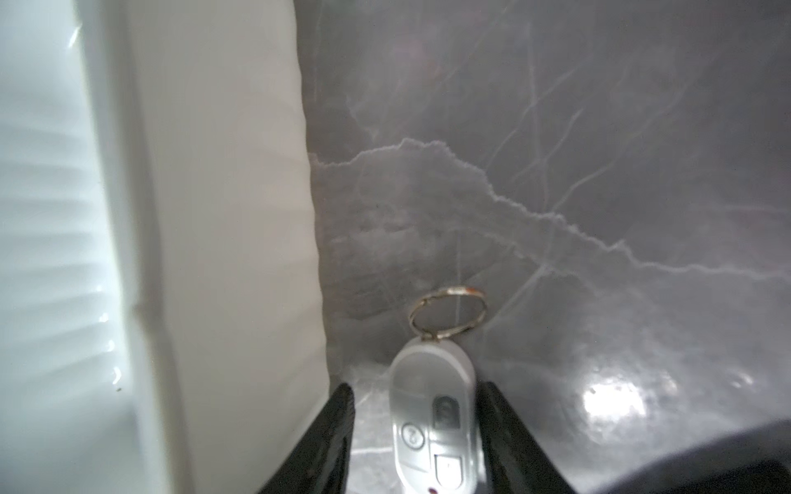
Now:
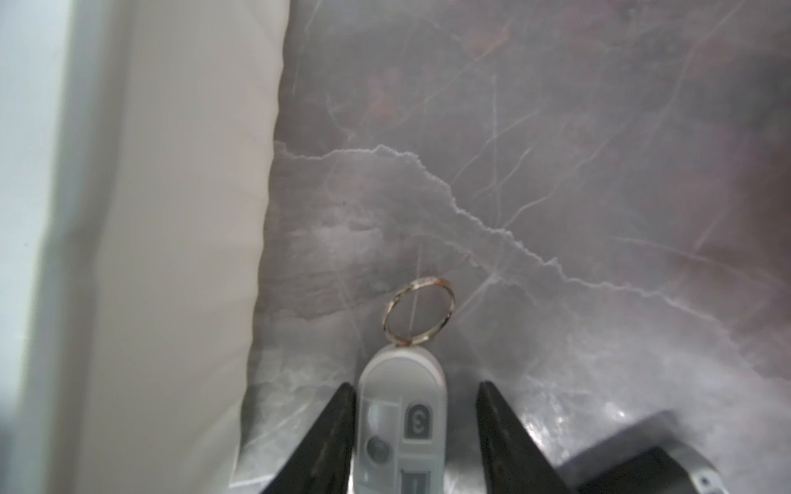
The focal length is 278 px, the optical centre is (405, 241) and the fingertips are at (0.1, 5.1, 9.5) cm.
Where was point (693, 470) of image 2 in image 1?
out of view
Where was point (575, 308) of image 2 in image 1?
[651, 297]
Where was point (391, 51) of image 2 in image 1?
[405, 28]
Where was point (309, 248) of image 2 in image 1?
[351, 253]
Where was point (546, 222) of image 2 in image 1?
[608, 199]
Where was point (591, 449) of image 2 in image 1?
[680, 455]
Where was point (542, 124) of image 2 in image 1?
[595, 75]
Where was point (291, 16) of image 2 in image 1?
[298, 20]
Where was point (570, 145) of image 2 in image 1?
[638, 94]
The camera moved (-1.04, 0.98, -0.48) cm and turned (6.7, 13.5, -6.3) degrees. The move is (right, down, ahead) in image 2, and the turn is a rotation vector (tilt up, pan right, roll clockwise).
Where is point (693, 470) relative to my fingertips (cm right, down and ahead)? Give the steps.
Match in image 1: out of view, so can't triangulate
Estimated depth ≈ 8.0 cm
Right of the camera ≈ 8.3 cm
Down from the camera ≈ 6.2 cm
From the fingertips = (right, down, depth) − fingertips = (8.3, 6.2, 8.0) − (0.1, 5.1, 9.5) = (8.2, 1.1, -1.5) cm
Between the fingers? no
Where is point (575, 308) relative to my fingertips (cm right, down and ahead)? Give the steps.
Match in image 1: (651, 297)
Lens distortion: small
With the camera's turn undone = (651, 297) rotated by (-6.7, -13.5, 6.3) degrees = (551, 341)
Parallax in y = 341 − 308 = 33 px
Pixels from centre = 341 − 241 = 100 px
Depth = (focal length × move down − pixels from centre × move ahead) / parallax = (278 × 0.98 − 100 × (-0.48)) / 33 = (272.44 − (-48)) / 33 = 320.44 / 33 = 9.7 cm
Right of the camera = (x − centre x) × depth / focal length = (575 − 405) × 9.7 / 278 = 5.9 cm
Down from the camera = (y − centre y) × depth / focal length = (308 − 241) × 9.7 / 278 = 2.3 cm
From the fingertips = (right, down, depth) − fingertips = (5.9, 2.3, 9.7) − (0.1, 5.1, 9.5) = (5.8, -2.8, 0.2) cm
Between the fingers? no
